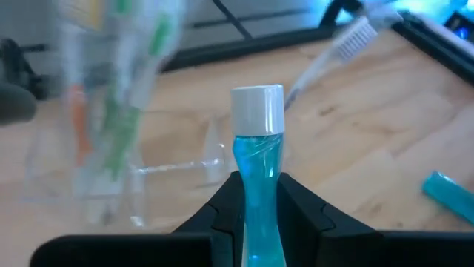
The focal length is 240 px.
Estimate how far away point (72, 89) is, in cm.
14.5
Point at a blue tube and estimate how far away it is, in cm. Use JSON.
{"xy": [257, 150], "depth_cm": 9.2}
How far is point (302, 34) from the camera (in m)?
0.442
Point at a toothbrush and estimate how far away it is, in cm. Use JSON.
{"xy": [354, 39], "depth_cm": 17.0}
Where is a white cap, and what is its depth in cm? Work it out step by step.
Location: (257, 107)
Opposite edges: (256, 86), (258, 135)
Size in pixels = sqrt((258 - 256)^2 + (135 - 86)^2) = 49 px
Real size ≈ 1.9 cm
Distance = focal length * real size / size in pixels = 240 * 1.9 / 49 = 9.3 cm
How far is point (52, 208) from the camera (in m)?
0.208
